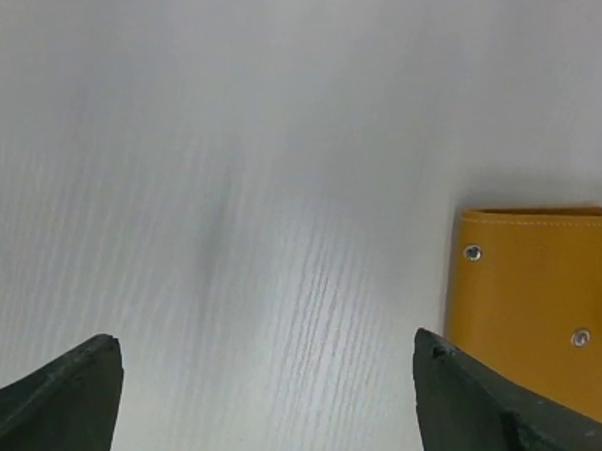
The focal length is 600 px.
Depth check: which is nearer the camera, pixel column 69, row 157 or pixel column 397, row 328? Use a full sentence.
In the depth comparison of pixel column 69, row 157 and pixel column 397, row 328, the closer one is pixel column 69, row 157.

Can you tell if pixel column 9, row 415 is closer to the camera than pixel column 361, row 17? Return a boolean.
true

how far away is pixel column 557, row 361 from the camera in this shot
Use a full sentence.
From the viewpoint of this photo, pixel column 557, row 361 is 25.3 cm away.

